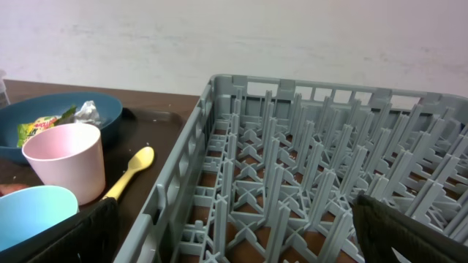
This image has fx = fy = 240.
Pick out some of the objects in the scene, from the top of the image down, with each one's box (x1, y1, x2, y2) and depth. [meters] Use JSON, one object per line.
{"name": "gray plastic dish rack", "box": [115, 75, 468, 263], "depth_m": 0.373}
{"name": "blue bowl", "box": [0, 92, 123, 164], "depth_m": 0.458}
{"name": "dark brown tray", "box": [0, 108, 184, 245], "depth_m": 0.461}
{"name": "yellow snack wrapper", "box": [17, 116, 58, 148], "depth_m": 0.381}
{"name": "pink cup", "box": [22, 123, 105, 205], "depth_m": 0.282}
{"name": "yellow spoon", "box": [102, 147, 154, 200], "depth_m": 0.366}
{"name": "light blue cup", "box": [0, 186, 78, 251], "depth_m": 0.206}

